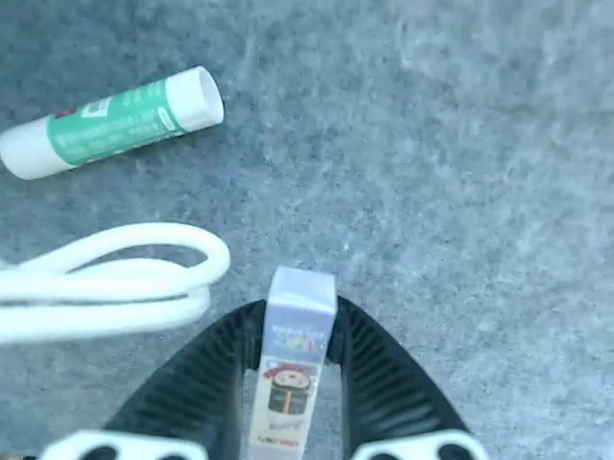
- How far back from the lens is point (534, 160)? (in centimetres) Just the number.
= 16.1
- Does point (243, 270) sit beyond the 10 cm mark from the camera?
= Yes
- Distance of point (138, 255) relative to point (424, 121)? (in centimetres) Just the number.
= 12.9
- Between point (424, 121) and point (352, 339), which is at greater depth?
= point (424, 121)
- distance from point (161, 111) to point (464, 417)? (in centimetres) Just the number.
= 18.1
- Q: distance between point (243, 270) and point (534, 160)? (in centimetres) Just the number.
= 12.2
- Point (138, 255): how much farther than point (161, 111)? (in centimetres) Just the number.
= 3.6
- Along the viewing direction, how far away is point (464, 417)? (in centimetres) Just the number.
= 19.8
